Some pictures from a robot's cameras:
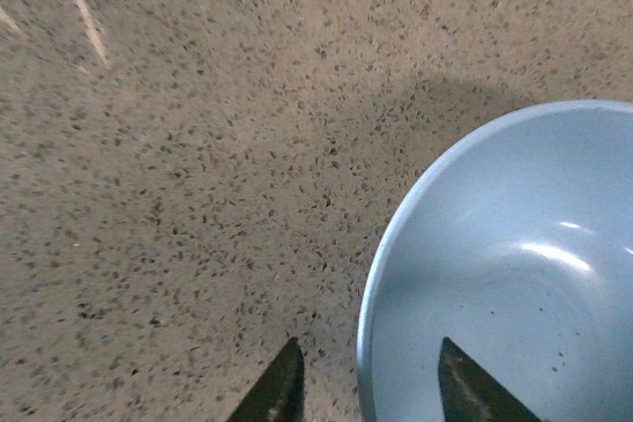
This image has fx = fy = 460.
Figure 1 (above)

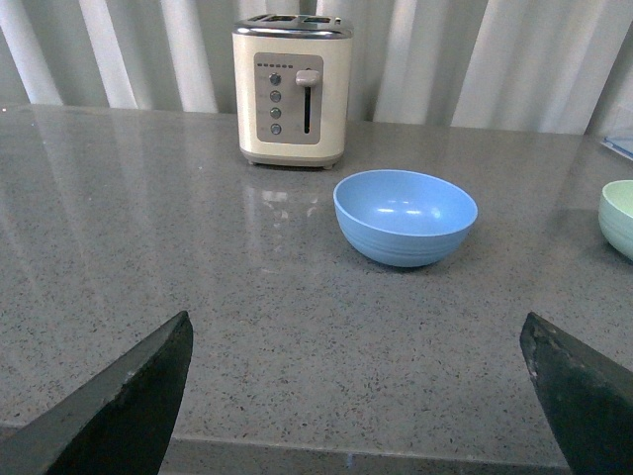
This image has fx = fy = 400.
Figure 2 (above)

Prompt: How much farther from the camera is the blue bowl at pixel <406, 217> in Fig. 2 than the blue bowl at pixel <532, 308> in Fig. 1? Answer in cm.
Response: 28

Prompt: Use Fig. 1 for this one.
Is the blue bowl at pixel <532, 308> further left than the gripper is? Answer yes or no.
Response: no

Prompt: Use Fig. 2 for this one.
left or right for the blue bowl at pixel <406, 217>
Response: right

